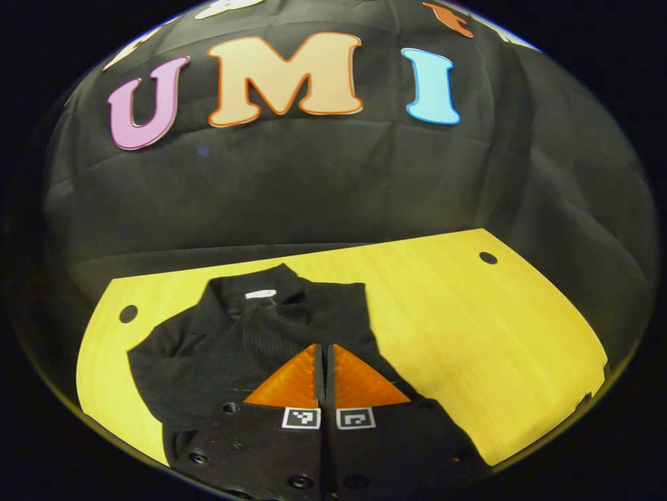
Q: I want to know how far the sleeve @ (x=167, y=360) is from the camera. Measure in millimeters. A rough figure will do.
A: Roughly 204 mm from the viewpoint.
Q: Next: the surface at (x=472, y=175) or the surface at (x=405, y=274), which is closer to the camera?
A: Pretty sure it's the surface at (x=405, y=274).
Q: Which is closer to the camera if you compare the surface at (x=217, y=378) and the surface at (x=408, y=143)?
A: The nearer one is the surface at (x=217, y=378).
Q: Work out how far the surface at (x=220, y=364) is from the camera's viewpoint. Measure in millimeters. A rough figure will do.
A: Maybe 220 mm.
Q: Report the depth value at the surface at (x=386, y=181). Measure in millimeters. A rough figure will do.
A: Around 503 mm.
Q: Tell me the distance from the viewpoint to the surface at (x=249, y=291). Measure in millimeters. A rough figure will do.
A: 338 mm or so.
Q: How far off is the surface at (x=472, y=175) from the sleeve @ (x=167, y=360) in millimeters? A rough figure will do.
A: roughly 775 mm
